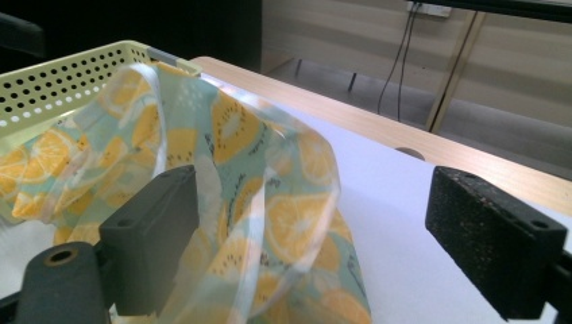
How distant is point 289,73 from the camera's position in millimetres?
2175

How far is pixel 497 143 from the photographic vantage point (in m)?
1.50

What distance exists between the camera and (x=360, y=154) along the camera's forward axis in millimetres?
399

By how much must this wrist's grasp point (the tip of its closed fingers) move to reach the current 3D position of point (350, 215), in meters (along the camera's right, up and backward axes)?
(0.061, -0.051, -0.203)

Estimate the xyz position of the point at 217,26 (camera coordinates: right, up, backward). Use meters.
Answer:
(-0.301, 0.603, -1.302)

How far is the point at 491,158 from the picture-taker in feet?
1.39

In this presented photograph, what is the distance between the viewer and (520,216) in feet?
0.22

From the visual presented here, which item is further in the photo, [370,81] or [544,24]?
[370,81]

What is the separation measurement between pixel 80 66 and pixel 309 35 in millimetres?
1375

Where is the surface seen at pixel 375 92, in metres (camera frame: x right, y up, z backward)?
(0.595, 0.455, -1.931)

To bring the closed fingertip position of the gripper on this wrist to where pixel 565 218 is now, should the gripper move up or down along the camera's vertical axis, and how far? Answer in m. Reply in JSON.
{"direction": "down", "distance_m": 0.055}

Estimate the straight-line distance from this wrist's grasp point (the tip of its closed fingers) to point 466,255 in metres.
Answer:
0.06

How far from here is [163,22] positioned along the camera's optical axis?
3.823 feet

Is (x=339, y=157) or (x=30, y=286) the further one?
(x=339, y=157)

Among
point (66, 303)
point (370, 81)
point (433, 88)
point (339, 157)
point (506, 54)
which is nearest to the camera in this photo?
point (66, 303)

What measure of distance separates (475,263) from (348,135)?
1.193ft

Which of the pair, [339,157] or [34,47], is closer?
[34,47]

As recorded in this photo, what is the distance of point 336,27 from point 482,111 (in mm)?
989

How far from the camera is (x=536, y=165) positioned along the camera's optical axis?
1377 mm

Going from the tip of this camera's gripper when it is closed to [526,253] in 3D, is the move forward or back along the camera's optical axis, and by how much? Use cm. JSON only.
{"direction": "back", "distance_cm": 5.0}

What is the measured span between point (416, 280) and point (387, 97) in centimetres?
174.2

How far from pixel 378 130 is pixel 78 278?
47.5 cm

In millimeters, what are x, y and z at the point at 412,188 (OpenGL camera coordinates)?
(150, -32, -347)

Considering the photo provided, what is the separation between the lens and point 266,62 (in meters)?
2.14

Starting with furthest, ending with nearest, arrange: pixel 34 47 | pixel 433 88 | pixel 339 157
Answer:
pixel 433 88 → pixel 339 157 → pixel 34 47

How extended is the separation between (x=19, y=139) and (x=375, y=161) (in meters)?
0.51

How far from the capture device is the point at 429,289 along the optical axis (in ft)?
0.83
